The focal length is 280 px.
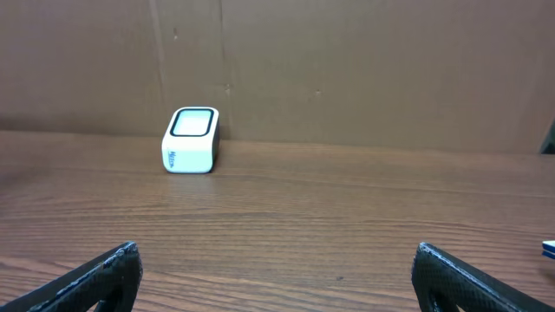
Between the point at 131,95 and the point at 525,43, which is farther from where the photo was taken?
the point at 131,95

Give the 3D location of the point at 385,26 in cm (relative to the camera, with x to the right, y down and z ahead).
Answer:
(20.7, -24.1, 52.4)

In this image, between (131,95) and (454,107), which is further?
(131,95)

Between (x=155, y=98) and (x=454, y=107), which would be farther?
(x=155, y=98)

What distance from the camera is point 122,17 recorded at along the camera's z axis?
1.867 ft

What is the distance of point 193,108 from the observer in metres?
0.560

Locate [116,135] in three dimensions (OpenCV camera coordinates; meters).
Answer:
(-0.386, -0.047, 0.682)

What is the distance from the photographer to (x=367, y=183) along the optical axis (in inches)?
19.07

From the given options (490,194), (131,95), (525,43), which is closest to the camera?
(490,194)

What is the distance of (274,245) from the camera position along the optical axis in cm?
35.1

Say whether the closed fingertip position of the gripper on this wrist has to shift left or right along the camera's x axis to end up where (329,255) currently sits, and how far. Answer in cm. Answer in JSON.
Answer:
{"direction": "right", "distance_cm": 6.6}

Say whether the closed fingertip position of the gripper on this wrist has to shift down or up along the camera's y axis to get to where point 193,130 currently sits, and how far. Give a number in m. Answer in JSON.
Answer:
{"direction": "up", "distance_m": 0.080}

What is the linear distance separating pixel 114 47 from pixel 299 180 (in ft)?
1.594

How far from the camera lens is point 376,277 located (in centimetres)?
30.8

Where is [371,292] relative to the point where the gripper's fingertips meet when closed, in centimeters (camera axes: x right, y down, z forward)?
(10.1, 10.8, 19.6)

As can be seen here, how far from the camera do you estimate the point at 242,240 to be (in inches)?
14.15

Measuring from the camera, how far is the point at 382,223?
15.33 inches

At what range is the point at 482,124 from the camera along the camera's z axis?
1.900 ft

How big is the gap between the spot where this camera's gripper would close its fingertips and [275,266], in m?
0.245

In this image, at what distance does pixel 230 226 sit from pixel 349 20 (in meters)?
0.429

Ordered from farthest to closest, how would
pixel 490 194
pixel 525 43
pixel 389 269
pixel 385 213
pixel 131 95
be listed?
pixel 131 95 > pixel 525 43 > pixel 490 194 > pixel 385 213 > pixel 389 269

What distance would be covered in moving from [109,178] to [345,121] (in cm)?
47.5

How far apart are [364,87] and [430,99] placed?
0.136 meters

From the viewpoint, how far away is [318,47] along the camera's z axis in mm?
552

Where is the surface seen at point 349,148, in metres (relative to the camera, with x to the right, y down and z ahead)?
(0.163, -0.014, 0.614)

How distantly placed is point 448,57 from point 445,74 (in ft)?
0.106

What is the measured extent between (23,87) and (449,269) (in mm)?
894
